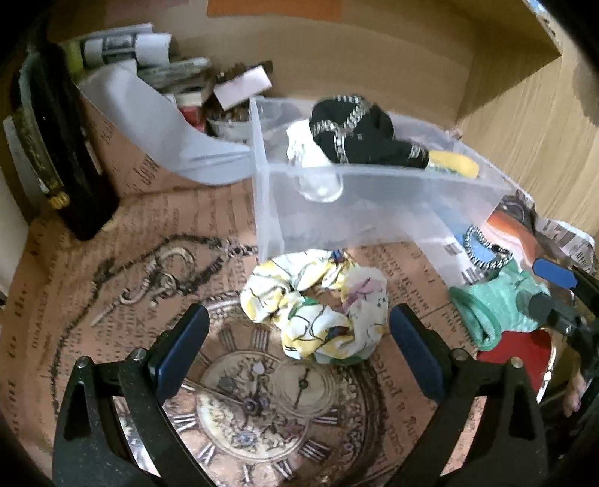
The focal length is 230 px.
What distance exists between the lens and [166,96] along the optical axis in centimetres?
18.4

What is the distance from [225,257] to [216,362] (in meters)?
0.077

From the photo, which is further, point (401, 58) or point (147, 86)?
point (401, 58)

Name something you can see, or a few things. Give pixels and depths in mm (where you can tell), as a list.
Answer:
- flowery scrunchie (316, 307): 115 mm
- clear bin (374, 202)

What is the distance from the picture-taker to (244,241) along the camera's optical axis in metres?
0.175

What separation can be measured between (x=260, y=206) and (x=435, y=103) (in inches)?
18.81

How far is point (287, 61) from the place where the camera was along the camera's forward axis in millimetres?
279

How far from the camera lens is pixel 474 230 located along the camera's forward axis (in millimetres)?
197

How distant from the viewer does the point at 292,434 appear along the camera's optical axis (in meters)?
0.084

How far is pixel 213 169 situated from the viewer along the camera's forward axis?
22.9 cm

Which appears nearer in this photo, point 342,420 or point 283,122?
point 342,420

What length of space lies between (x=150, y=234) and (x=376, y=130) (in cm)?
19.5

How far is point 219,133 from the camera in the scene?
0.266 meters

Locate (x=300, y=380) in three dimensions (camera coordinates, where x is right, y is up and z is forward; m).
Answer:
(0.000, -0.073, 0.107)

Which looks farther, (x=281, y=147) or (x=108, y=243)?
(x=281, y=147)

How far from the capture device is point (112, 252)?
0.149 metres

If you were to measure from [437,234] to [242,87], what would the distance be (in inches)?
11.26

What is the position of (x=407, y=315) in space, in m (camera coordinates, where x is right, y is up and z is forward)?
(0.050, -0.034, 0.095)
